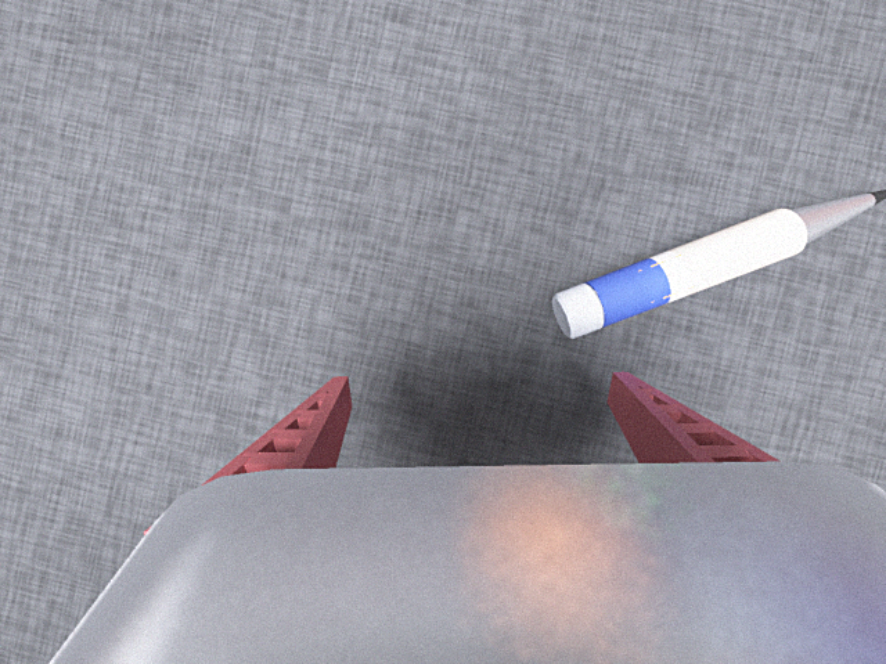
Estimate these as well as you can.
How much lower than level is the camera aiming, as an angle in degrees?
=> 88
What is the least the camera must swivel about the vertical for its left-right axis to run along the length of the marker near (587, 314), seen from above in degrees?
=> 21
